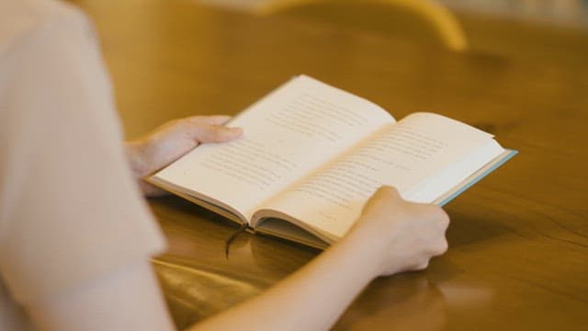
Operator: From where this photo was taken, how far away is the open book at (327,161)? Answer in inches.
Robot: 53.5
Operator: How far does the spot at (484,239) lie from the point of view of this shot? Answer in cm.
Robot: 130.3
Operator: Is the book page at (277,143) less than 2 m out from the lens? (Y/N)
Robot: Y
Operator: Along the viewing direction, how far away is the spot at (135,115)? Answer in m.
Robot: 1.557
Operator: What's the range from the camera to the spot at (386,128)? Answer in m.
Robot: 1.382
